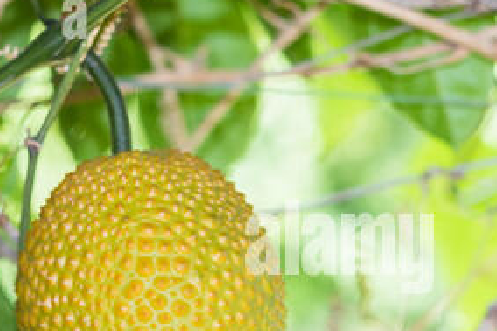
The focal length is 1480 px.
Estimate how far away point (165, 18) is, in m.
0.828
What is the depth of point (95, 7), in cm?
54.5
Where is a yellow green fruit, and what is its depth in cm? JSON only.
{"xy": [151, 309], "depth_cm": 53.8}
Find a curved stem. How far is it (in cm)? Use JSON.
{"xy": [111, 102], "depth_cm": 58.6}
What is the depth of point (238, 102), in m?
0.847
